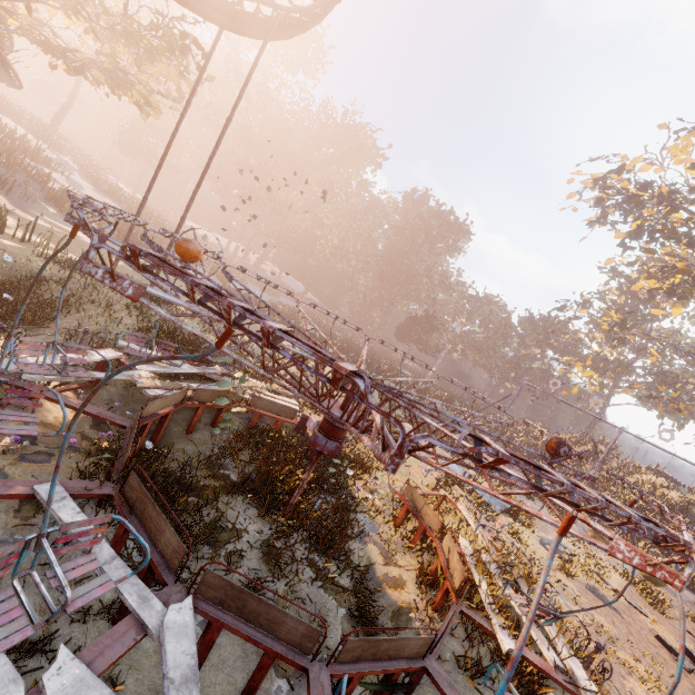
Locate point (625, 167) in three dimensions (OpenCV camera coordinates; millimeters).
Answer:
(19384, -12531, 24867)

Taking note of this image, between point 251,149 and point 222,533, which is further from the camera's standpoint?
point 251,149

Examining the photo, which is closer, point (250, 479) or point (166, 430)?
point (250, 479)

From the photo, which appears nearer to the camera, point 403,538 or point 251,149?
point 403,538

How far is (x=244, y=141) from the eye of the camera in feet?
174

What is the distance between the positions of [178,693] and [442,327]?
49593 mm

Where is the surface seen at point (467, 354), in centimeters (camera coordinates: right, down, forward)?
(2226, 129, 6582)

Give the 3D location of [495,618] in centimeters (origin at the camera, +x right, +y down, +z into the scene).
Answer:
(266, 488, 634)

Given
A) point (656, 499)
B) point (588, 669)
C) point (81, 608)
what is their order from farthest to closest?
point (588, 669)
point (656, 499)
point (81, 608)

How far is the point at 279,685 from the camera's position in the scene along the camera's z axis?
483 cm

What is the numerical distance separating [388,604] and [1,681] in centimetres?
599

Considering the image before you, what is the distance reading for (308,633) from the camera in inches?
155

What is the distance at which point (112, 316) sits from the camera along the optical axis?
39.6 feet

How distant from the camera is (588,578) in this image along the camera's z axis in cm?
1334

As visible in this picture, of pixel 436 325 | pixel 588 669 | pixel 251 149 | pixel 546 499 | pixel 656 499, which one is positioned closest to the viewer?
pixel 546 499

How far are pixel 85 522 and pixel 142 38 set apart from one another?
22.5 meters

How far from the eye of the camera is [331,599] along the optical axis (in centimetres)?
592

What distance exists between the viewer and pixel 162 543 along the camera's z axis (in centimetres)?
424

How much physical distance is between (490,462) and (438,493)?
1015 cm

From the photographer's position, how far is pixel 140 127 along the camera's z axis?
174ft

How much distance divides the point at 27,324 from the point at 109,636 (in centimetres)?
1009

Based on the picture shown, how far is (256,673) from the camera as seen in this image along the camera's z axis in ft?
12.9

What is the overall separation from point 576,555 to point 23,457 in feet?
63.2
